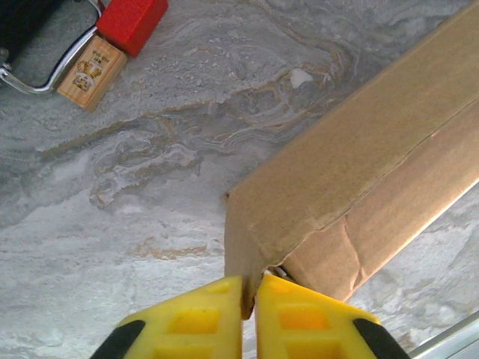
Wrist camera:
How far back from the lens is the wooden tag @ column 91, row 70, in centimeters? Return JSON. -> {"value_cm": 25}
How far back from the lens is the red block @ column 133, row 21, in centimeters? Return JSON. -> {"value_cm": 24}
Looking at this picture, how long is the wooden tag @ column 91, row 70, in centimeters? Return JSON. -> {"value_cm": 6}
